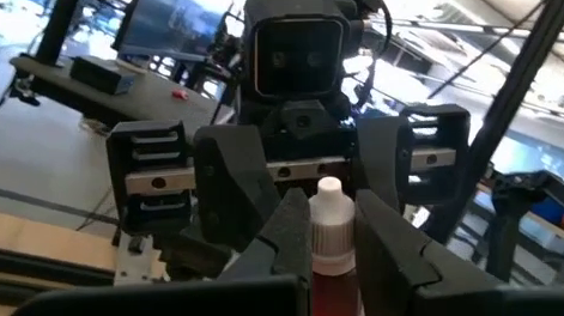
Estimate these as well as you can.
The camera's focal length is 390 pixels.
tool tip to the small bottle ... 1.2 centimeters.
